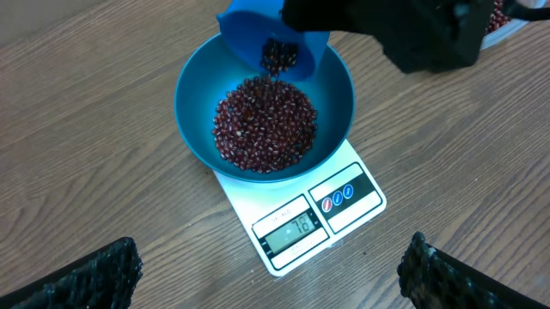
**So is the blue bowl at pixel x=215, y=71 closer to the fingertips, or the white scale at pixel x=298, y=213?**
the white scale

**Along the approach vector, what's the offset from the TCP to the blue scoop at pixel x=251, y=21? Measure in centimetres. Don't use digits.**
sixteen centimetres

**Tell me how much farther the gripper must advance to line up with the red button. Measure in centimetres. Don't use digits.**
nineteen centimetres

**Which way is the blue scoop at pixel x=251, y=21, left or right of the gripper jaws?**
left

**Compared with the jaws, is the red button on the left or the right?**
right

